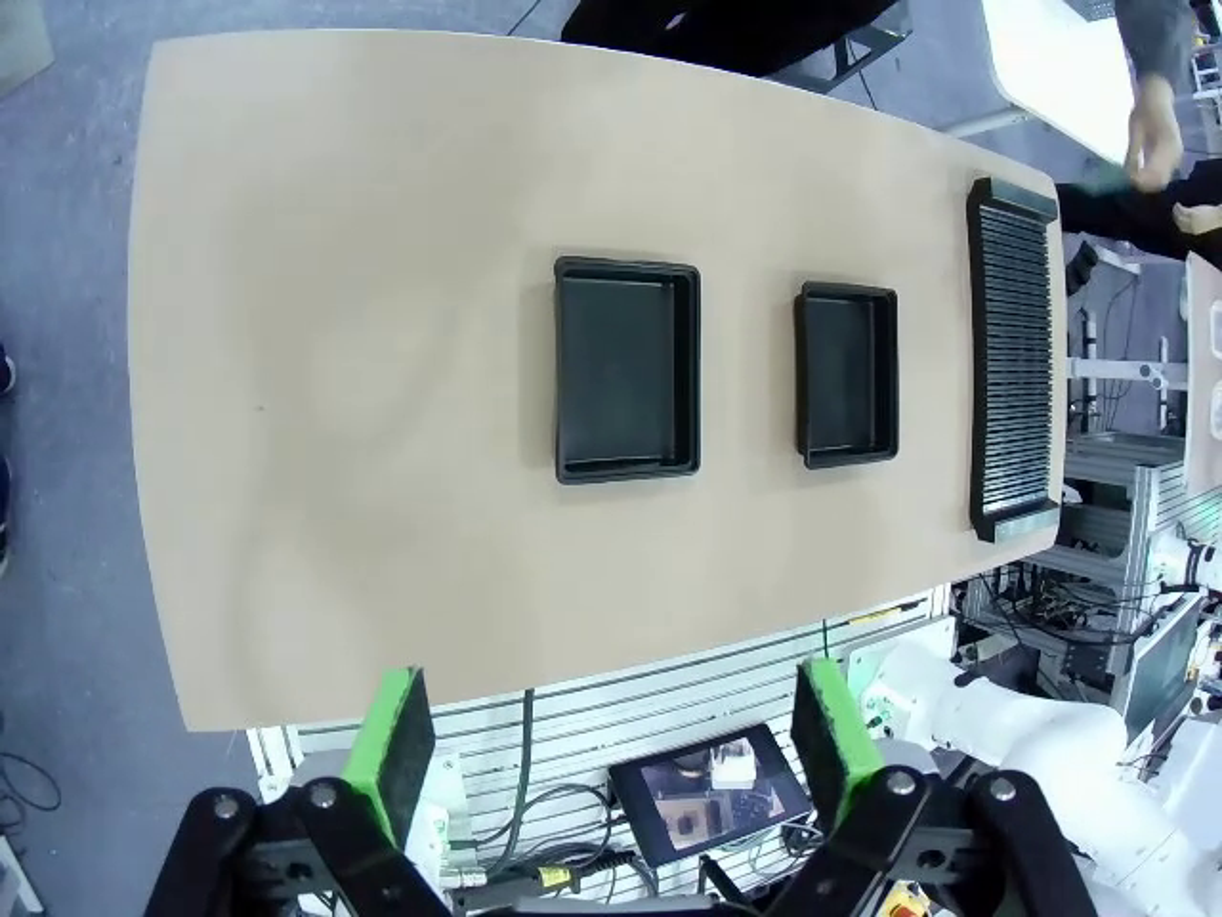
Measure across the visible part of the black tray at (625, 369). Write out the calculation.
Actual size: about 19.1 cm
Edges: (627, 260), (627, 480)
Apparent size = 480 - 260 = 220 px
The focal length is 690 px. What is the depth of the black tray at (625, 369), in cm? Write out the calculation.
Depth = focal length * actual size / apparent size = 690 * 19.1 / 220 = 59.9 cm
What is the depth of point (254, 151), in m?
0.458
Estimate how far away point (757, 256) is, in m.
0.656
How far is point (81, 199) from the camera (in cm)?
103.2
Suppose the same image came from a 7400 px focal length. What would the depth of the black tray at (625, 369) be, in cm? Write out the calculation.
Depth = focal length * actual size / apparent size = 7400 * 19.1 / 220 = 642.5 cm
